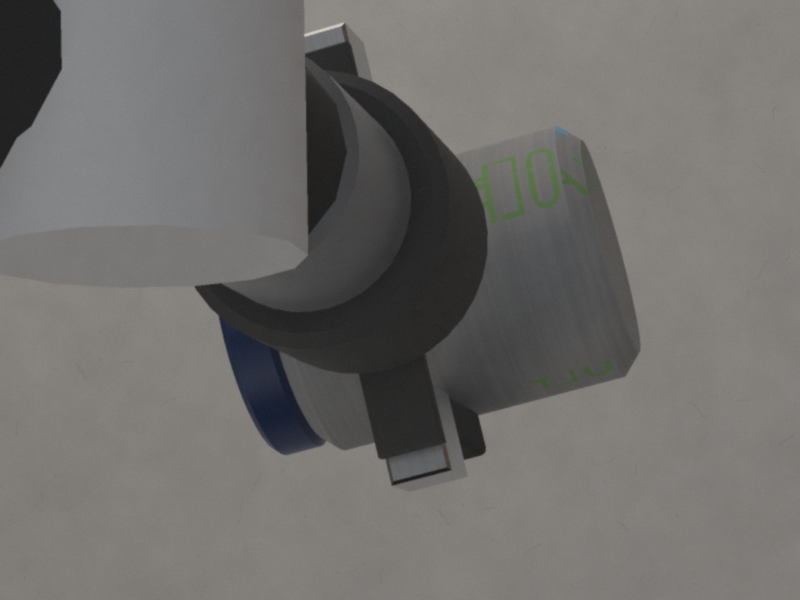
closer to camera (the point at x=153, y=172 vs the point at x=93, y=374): the point at x=153, y=172
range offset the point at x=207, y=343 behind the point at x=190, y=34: 124.2 cm
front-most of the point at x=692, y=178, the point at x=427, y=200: the point at x=427, y=200
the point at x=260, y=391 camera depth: 72.7 cm
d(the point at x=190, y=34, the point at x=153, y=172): 2.7 cm
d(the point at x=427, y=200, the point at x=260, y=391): 14.6 cm
